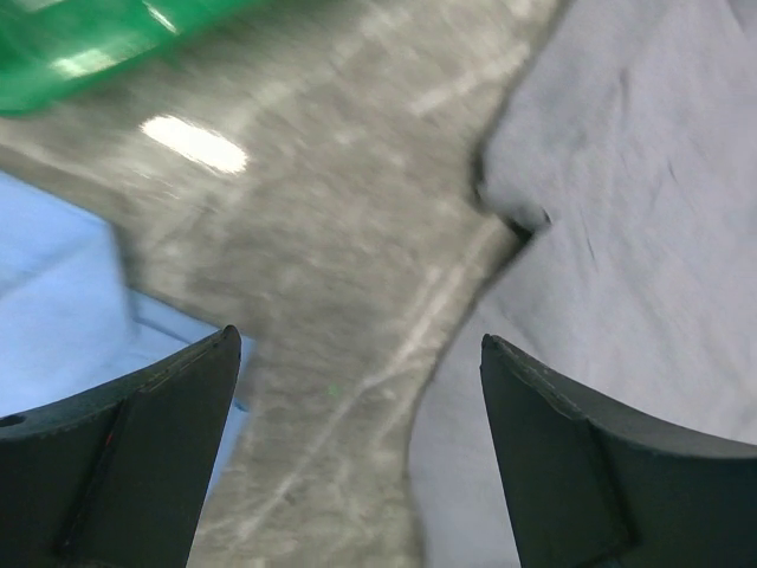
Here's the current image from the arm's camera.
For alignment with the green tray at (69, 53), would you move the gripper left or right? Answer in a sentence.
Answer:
To line up with the green tray at (69, 53), the gripper must shift left.
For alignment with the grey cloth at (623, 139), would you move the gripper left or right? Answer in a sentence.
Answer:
To line up with the grey cloth at (623, 139), the gripper must shift right.
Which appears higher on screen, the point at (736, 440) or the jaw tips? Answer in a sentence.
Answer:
The jaw tips are higher in the image.
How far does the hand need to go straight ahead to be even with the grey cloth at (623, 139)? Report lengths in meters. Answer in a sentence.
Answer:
For the fingertips to be even with the grey cloth at (623, 139), the arm must advance 0.179 meters.
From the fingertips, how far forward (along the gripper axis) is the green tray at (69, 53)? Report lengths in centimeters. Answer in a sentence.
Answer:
Measured along the approach axis, the fingertips are short of the green tray at (69, 53) by 5.8 centimeters.
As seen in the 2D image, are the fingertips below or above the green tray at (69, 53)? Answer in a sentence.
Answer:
The fingertips appear below the green tray at (69, 53) in the 2D image.
